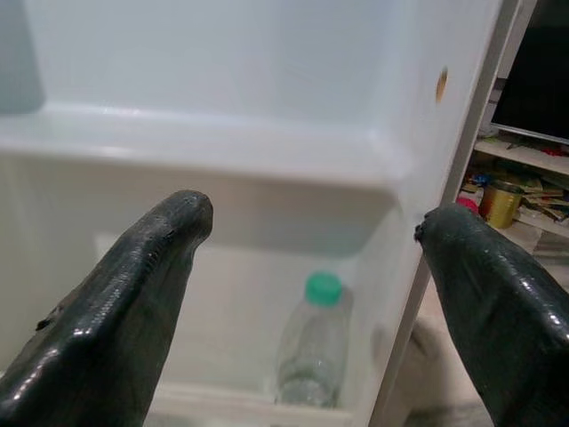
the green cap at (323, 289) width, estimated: 3.0 cm.
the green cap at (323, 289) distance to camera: 29.3 cm.
